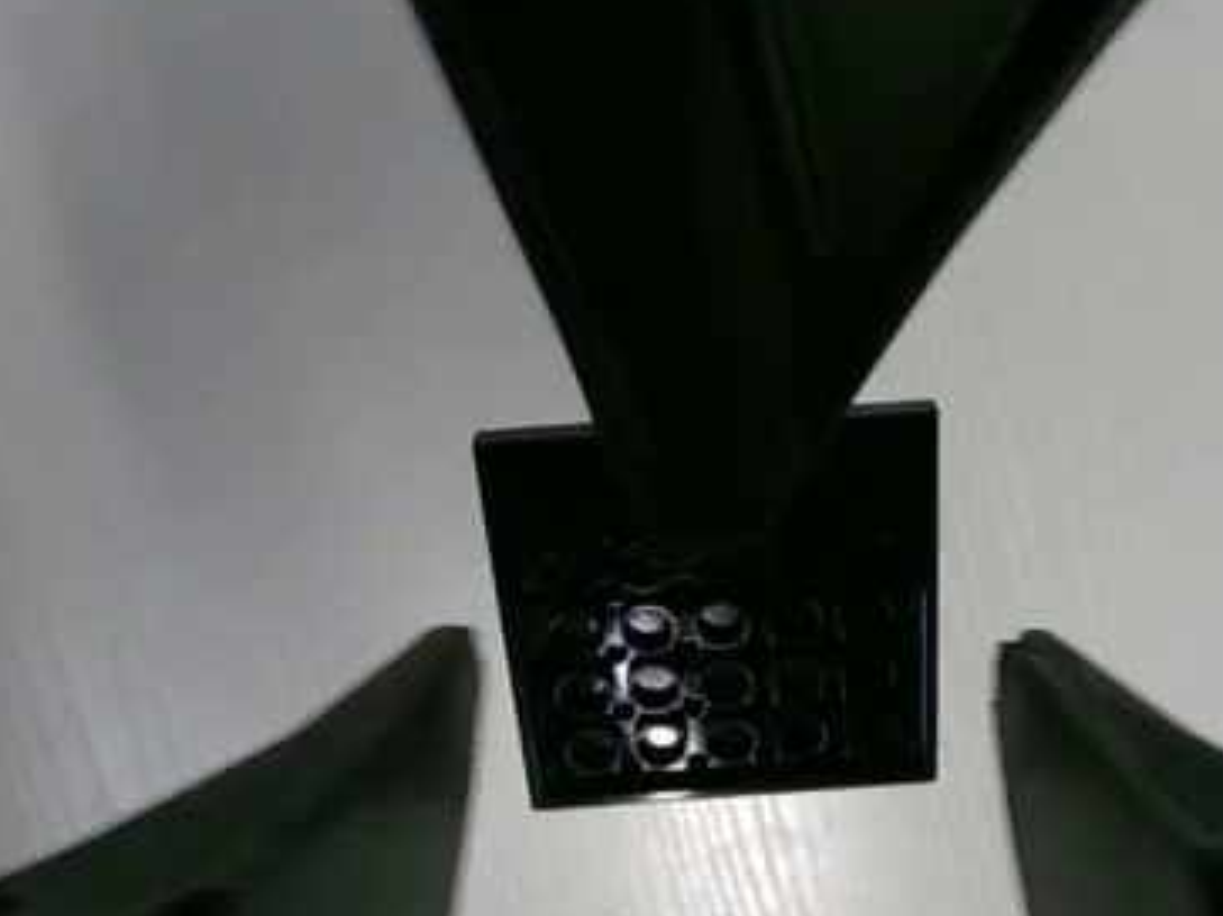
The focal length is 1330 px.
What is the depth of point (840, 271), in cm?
11.5
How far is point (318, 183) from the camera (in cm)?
27.4
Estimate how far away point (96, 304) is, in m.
0.269
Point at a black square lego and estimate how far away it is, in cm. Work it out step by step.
Pixel: (763, 671)
Edge pixels: (504, 621), (931, 592)
Size in pixels = √((931 - 504)² + (621 - 592)²) = 428 px
Real size ≈ 4.6 cm
Depth = focal length · real size / size in pixels = 1330 · 4.6 / 428 = 14.3 cm
